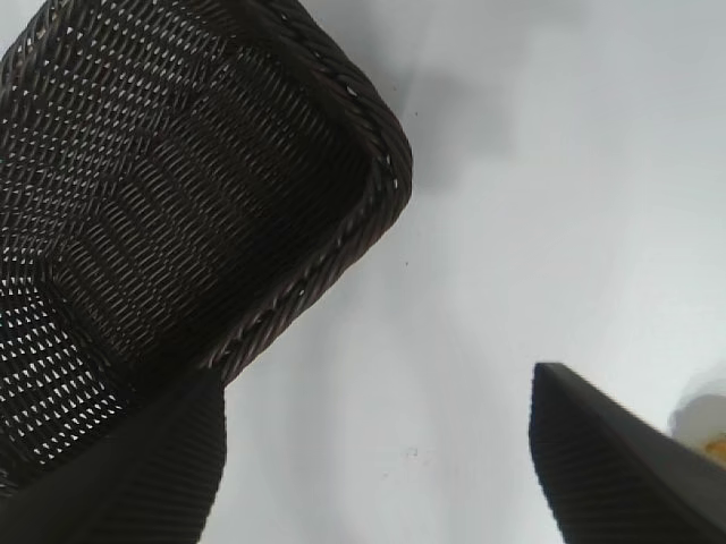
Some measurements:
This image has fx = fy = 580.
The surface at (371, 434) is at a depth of 13.5 inches.
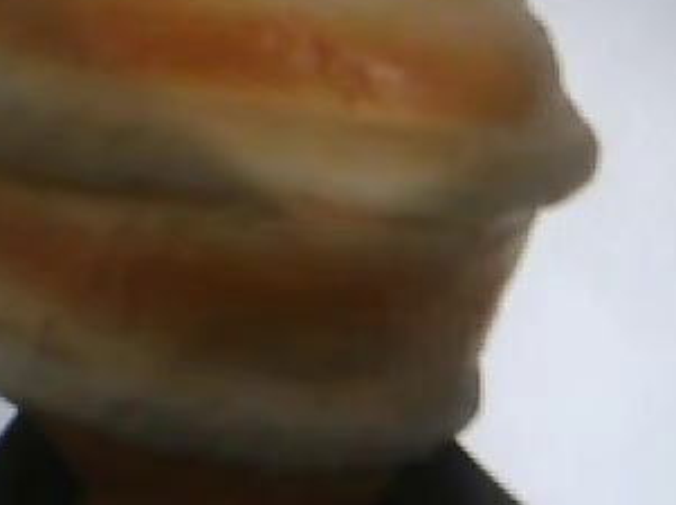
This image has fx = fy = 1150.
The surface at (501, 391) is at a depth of 12.3 inches.
